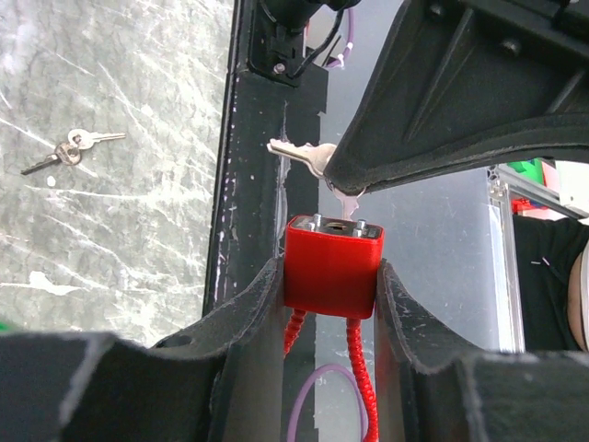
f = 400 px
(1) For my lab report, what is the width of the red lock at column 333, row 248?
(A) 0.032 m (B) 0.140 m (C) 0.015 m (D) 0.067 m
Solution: A
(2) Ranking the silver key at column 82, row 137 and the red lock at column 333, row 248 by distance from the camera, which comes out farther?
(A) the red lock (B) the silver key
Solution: B
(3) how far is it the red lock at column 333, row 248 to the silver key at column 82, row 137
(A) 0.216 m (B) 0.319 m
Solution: B
